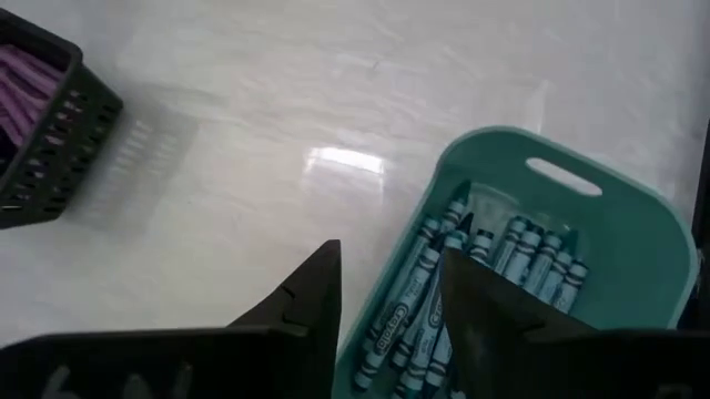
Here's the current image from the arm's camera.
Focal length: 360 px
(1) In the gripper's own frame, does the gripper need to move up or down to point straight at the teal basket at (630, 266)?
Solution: down
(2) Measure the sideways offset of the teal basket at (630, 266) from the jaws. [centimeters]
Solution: right: 11.1 centimeters
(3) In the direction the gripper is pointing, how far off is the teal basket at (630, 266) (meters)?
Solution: about 0.043 meters
